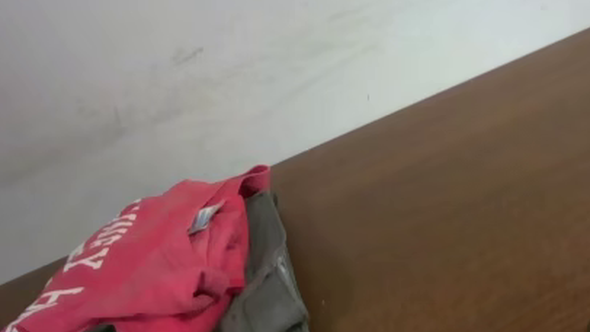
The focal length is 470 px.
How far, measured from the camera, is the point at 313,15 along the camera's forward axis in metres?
0.57

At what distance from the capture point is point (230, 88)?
1.961 ft

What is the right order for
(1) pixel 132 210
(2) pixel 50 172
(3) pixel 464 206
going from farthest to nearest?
(2) pixel 50 172, (1) pixel 132 210, (3) pixel 464 206

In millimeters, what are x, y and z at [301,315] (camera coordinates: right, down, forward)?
(5, 97, 306)

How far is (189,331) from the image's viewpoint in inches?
12.66

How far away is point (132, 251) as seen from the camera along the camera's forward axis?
0.42 metres

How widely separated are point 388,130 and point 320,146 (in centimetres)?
9.5

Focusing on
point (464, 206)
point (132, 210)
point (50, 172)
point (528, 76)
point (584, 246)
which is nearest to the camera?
point (584, 246)

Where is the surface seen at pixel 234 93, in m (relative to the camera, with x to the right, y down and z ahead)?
(-0.072, -0.088, 0.600)

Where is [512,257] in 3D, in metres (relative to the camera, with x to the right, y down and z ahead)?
(0.158, 0.066, 0.325)

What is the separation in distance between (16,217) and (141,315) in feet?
1.31

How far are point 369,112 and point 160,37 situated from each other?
27.1cm

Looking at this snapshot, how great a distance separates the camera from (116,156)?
617 millimetres

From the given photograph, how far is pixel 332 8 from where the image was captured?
57.2cm

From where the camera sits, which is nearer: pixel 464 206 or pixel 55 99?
pixel 464 206

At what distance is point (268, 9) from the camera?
0.57 metres

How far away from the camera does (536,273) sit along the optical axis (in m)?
0.30

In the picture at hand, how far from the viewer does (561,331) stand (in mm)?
258

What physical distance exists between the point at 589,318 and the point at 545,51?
457mm

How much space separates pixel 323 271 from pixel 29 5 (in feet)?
1.39

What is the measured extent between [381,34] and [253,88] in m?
0.17

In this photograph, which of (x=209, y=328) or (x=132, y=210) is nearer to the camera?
(x=209, y=328)

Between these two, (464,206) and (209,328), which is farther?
(464,206)
